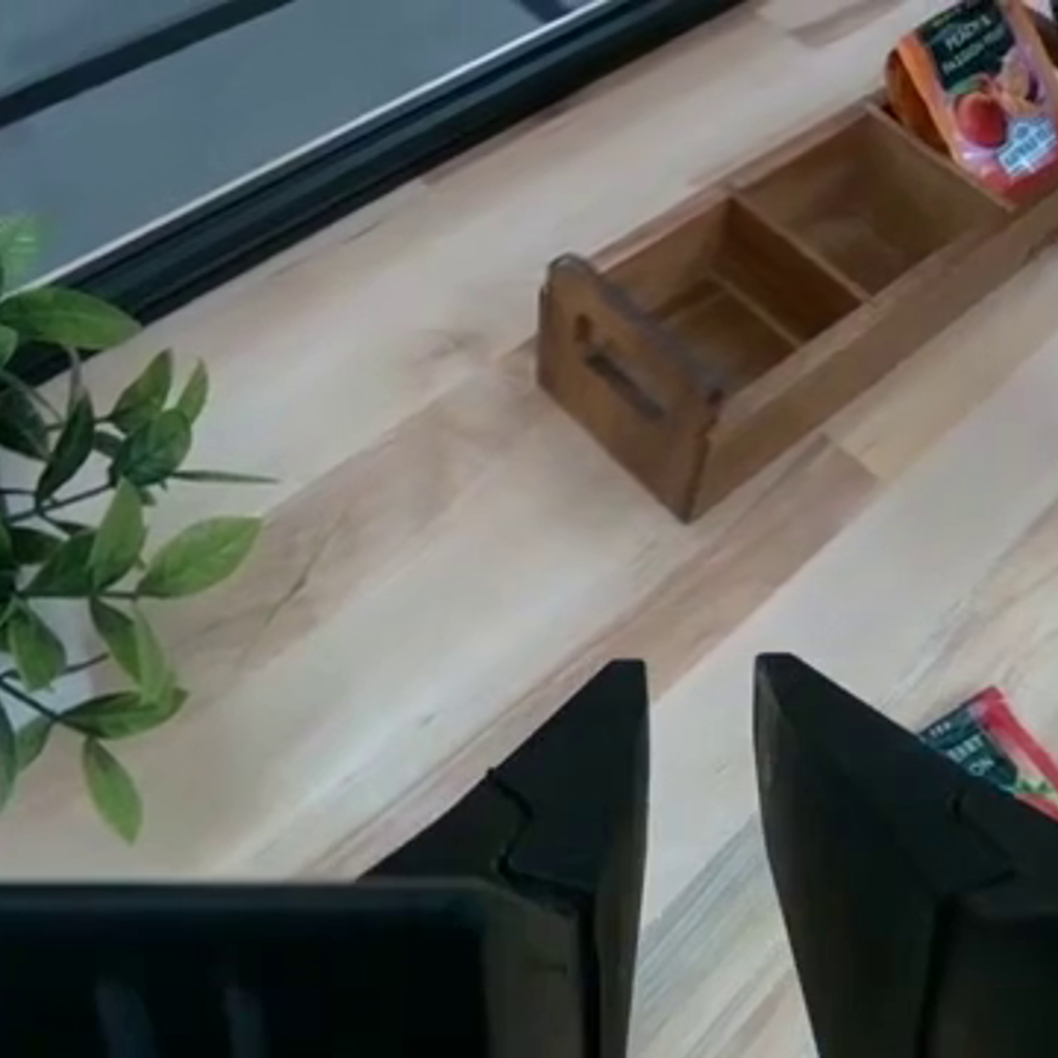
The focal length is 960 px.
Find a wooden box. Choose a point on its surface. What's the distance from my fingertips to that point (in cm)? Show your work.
Where the fingertips would meet: pixel (708, 705), depth: about 11.0 cm
Wooden box: pixel (753, 307), depth: about 35.6 cm
Ahead = object depth - fingertip depth = 35.6 - 11.0 = 24.6 cm
Right of the fingertips: about 4.0 cm
Down from the fingertips: about -10.5 cm
Total distance = sqrt(ahead^2 + right^2 + down^2) = sqrt(24.6^2 + 4.0^2 + (-10.5)^2) = 27.0 cm
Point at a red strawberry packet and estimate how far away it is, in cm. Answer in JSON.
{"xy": [977, 736], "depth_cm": 28.9}
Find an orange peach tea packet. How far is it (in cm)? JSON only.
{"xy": [977, 98], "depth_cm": 35.5}
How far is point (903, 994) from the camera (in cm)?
6.5
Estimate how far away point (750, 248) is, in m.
0.340
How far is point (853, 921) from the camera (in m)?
0.073
